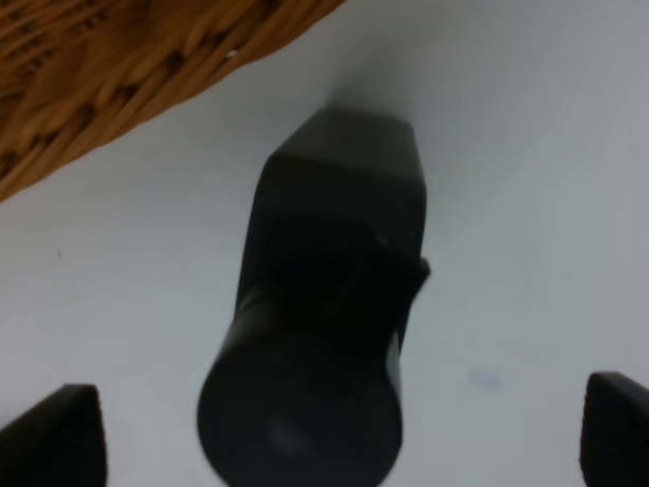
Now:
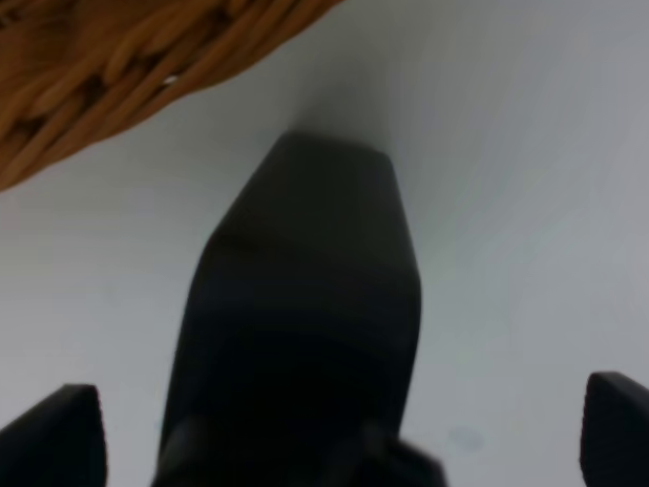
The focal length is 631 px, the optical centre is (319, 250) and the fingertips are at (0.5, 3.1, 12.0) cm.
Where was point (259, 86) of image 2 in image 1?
[299, 68]
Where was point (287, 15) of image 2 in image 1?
out of view
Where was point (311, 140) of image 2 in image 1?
[345, 113]
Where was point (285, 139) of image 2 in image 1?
[322, 110]
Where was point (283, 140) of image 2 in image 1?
[319, 112]
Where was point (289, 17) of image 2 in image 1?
[322, 0]
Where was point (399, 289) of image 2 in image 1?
[409, 193]
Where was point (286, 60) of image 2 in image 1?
[321, 45]
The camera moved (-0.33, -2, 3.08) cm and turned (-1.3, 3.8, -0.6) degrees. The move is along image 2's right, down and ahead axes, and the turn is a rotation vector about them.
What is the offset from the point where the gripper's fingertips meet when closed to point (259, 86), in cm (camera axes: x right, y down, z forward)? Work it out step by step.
Same point in image 1: (299, 68)
Lens distortion: small
With the camera's turn undone = (299, 68) rotated by (1.3, -3.8, 0.6) degrees = (259, 51)
Shift in y = 51 - 86 = -35 px
Pixels from centre = 51 - 250 = -199 px
Depth = (focal length × move down - pixels from centre × move ahead) / shift = (631 × (-2) - (-199) × 3.08) / (-35) = (-1262 - (-612.92)) / (-35) = -649.08 / (-35) = 18.5 cm
Right of the camera = (x - centre x) × depth / focal length = (259 - 319) × 18.5 / 631 = -1.8 cm
Down from the camera = (y - centre y) × depth / focal length = (86 - 250) × 18.5 / 631 = -4.8 cm
Offset = (right, down, depth) - fingertips = (-1.8, -4.8, 18.5) - (0.5, 3.1, 12.0) = (-2.3, -7.9, 6.5) cm
Between the fingers? no
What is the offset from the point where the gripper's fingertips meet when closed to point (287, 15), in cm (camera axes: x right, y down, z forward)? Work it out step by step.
Same point in image 1: out of view, so can't triangulate
Depth ≈ 13.8 cm
Right of the camera = (x - centre x) × depth / focal length = (287 - 319) × 13.8 / 631 = -0.7 cm
Down from the camera = (y - centre y) × depth / focal length = (15 - 250) × 13.8 / 631 = -5.1 cm
Offset = (right, down, depth) - fingertips = (-0.7, -5.1, 13.8) - (0.5, 3.1, 12.0) = (-1.2, -8.2, 1.8) cm
Between the fingers? no
